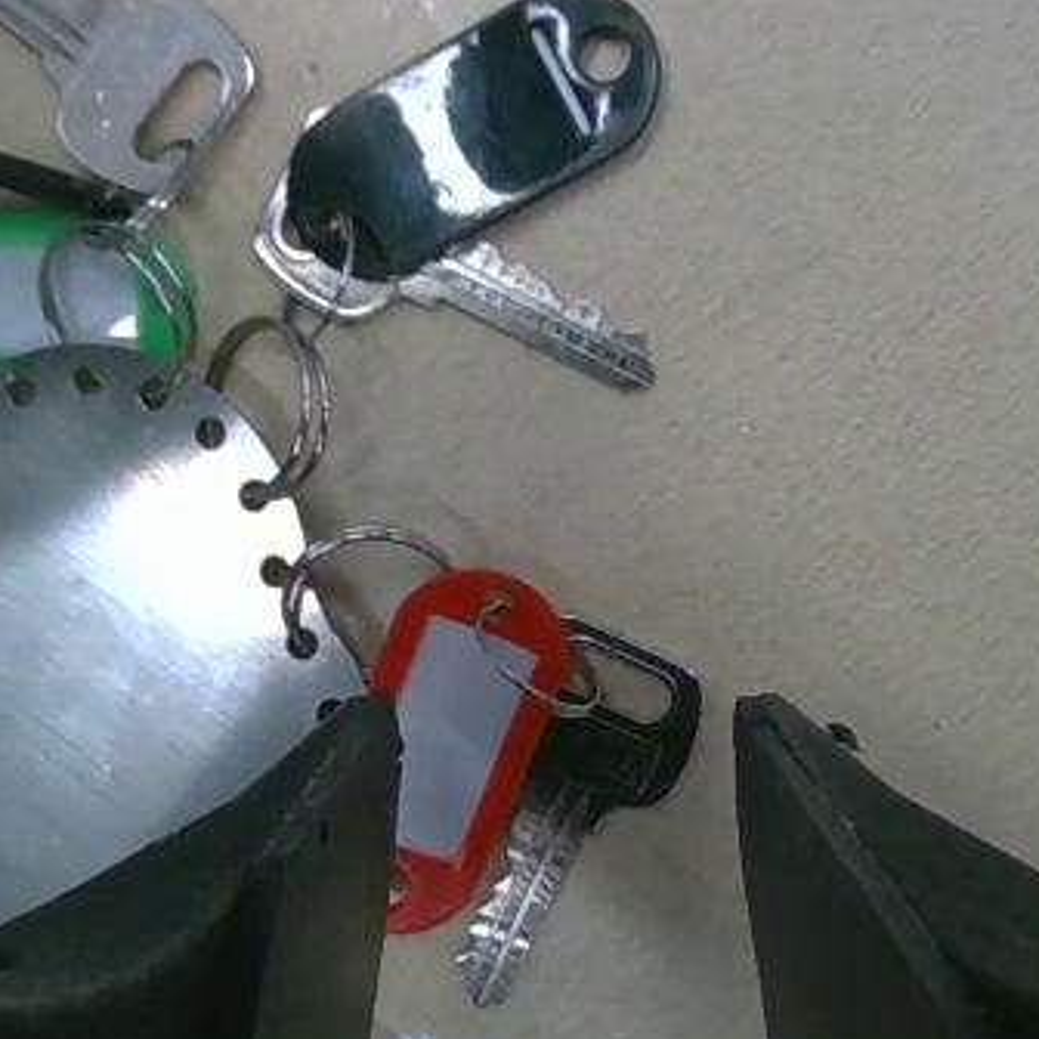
[request] Should the plain silver key at pixel (119, 44) go left or right if it is to be horizontally centred in this photo?
[reply] right
[request] To end up at the plain silver key at pixel (119, 44), should the red-tagged key at pixel (474, 718) be nudged left or right?
[reply] left
[request] Is the 1 centimetre opening of the gripper too small for the black-tagged key at pixel (517, 106)?
[reply] yes
[request] The plain silver key at pixel (119, 44) stays put; if you carried the black-tagged key at pixel (517, 106) there, would you move it right or left across the image?
[reply] left
